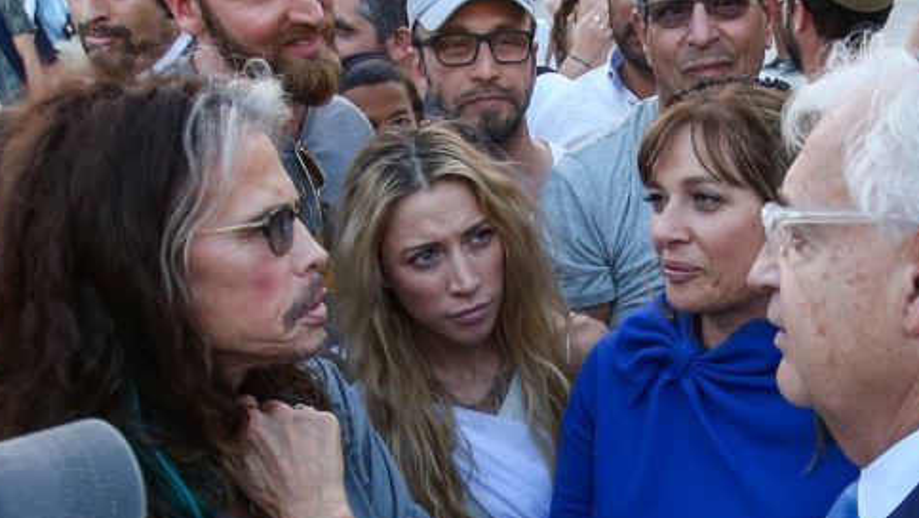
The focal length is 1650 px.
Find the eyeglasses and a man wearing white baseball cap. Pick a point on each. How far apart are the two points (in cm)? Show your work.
Eyeglasses: at (796, 216), depth ≈ 110.7 cm
Man wearing white baseball cap: at (480, 46), depth ≈ 211.5 cm
Gap across the image ≈ 43.8 cm
Depth gap = 211.5 - 110.7 = 100.8 cm
Straight-line distance = sqrt(gap across the image^2 + depth gap^2) = sqrt(43.8^2 + 100.8^2) = 109.9 cm
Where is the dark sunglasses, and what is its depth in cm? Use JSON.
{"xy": [474, 40], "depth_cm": 211.4}
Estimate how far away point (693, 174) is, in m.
1.459
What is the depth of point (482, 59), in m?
2.116
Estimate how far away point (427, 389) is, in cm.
155.4
